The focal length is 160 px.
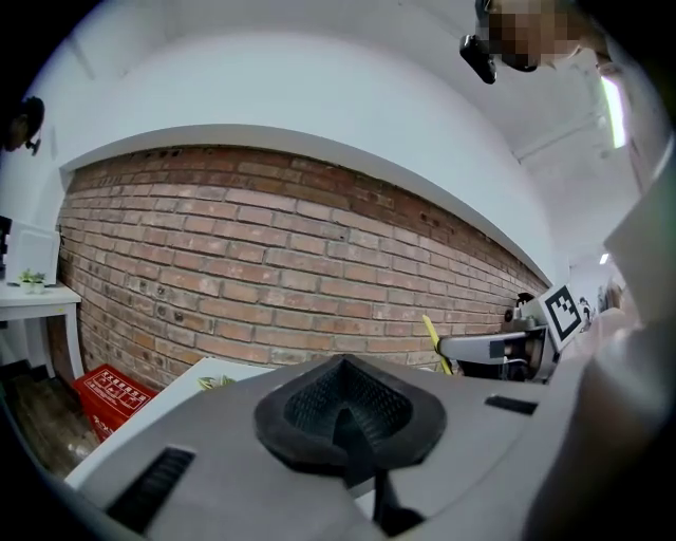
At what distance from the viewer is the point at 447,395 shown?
0.154ft

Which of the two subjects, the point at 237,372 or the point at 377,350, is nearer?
the point at 237,372

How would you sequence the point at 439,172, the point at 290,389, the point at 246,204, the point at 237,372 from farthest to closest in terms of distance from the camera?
the point at 439,172 > the point at 246,204 > the point at 237,372 > the point at 290,389

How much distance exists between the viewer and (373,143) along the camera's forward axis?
1.375 ft

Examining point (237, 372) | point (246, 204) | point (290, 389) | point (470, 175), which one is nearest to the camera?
point (290, 389)

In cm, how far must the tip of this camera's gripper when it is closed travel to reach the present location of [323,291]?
37.9

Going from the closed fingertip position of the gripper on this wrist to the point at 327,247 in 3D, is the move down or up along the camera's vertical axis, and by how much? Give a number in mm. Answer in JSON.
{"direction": "up", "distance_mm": 129}

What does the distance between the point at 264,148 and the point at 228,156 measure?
0.473 ft

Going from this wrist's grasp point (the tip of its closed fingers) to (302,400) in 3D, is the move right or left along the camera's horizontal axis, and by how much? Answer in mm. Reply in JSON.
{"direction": "left", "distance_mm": 26}

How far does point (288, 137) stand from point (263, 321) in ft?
1.824

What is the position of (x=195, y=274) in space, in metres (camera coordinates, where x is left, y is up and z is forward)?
(0.438, -0.009, 0.389)

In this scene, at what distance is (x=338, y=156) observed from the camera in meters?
0.451

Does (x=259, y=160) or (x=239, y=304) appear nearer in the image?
(x=239, y=304)

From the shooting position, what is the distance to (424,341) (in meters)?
0.566

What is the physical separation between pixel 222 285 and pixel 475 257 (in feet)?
3.694

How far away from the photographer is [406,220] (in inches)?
23.32

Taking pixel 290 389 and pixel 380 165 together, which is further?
pixel 380 165

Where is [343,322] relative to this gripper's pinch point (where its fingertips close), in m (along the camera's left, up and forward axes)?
(-0.005, -0.110, 0.381)

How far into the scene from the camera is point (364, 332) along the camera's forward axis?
0.505 meters

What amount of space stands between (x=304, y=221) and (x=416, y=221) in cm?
44.9

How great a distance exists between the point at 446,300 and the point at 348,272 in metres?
0.467

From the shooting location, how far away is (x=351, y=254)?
519 mm

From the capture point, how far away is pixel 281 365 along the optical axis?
16.82 inches

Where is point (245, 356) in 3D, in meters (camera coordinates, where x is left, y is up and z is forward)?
(0.281, -0.256, 0.403)

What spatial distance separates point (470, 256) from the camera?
690 millimetres

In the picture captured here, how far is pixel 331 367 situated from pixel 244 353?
454 millimetres

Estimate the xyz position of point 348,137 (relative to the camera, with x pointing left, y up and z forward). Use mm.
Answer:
(-25, 403, 397)
